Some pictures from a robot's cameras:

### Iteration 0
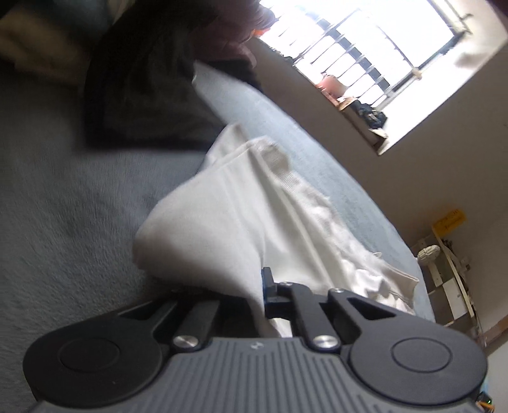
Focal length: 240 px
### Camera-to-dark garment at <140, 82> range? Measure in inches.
~8.8in.

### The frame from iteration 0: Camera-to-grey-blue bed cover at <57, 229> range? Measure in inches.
~4.4in.

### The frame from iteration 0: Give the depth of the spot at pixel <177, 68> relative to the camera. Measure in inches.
~12.1in.


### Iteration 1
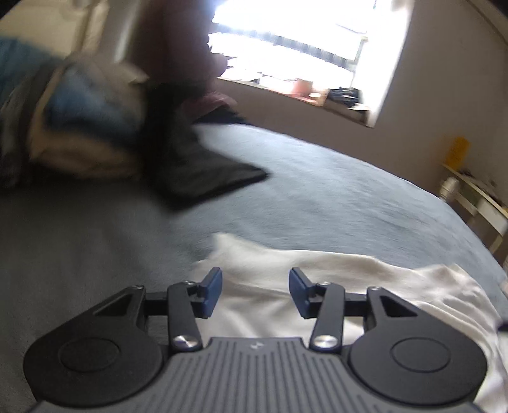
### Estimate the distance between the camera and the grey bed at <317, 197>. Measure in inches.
~16.1in.

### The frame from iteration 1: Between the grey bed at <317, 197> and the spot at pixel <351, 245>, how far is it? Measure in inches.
~5.0in.

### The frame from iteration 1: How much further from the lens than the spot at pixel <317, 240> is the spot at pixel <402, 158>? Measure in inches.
~45.4in.

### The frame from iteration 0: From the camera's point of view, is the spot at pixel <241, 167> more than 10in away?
No.

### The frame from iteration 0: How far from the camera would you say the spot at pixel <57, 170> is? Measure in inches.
~5.0in.

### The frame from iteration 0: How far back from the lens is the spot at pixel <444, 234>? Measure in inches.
~56.8in.

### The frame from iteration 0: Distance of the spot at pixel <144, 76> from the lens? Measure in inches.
~8.8in.

